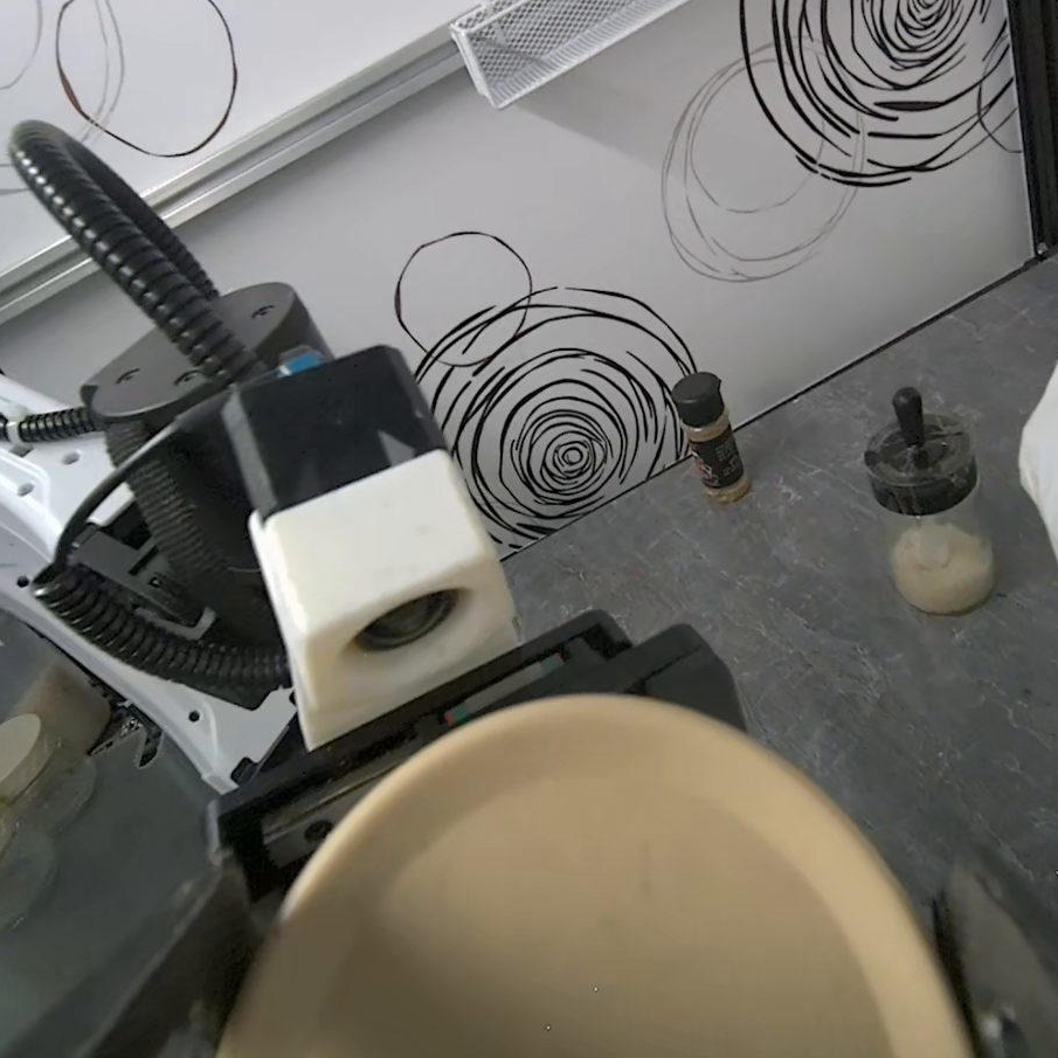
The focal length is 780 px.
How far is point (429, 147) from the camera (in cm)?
64.4
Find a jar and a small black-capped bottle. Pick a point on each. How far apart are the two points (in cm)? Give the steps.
Jar: at (915, 457), depth: about 46.9 cm
Small black-capped bottle: at (698, 394), depth: about 63.3 cm
Gap across the image: about 11.7 cm
Depth gap = 63.3 - 46.9 = 16.4 cm
Distance = sqrt(gap across the image^2 + depth gap^2) = sqrt(11.7^2 + 16.4^2) = 20.1 cm
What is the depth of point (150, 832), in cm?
66.9
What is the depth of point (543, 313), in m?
0.730
